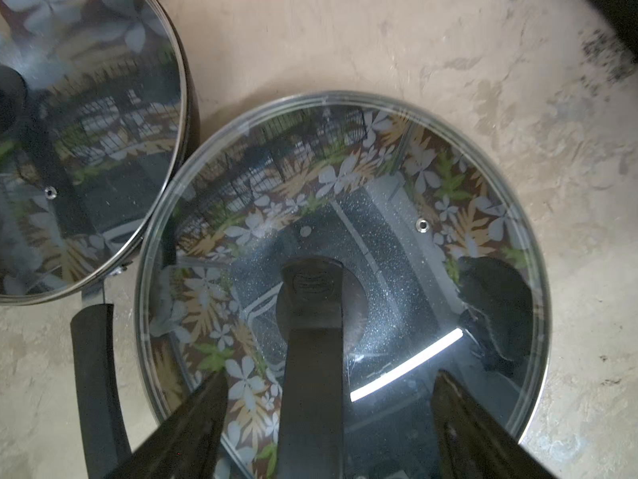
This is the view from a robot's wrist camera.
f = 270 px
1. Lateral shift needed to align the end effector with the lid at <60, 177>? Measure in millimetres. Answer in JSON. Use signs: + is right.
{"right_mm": -247}
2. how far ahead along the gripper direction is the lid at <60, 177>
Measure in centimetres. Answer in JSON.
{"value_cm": 17.7}
